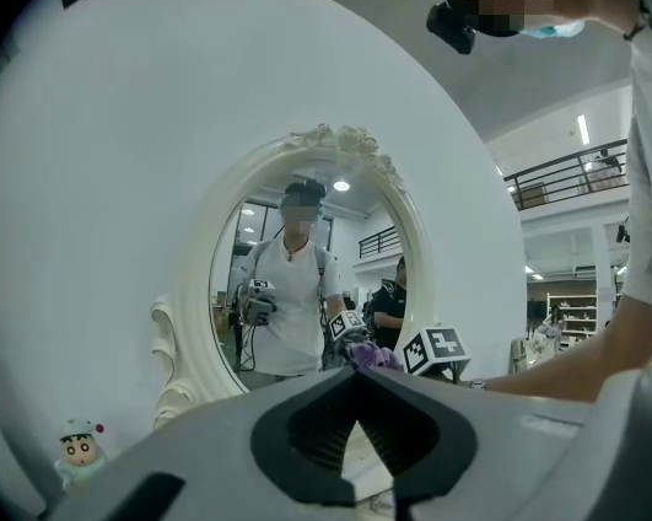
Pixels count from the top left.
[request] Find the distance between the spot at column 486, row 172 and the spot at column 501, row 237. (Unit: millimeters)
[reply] 418 millimeters
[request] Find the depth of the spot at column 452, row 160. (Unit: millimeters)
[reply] 631 millimeters
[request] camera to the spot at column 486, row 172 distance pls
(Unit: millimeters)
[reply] 842 millimeters
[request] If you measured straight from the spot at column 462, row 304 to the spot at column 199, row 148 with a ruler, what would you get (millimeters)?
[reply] 793 millimeters
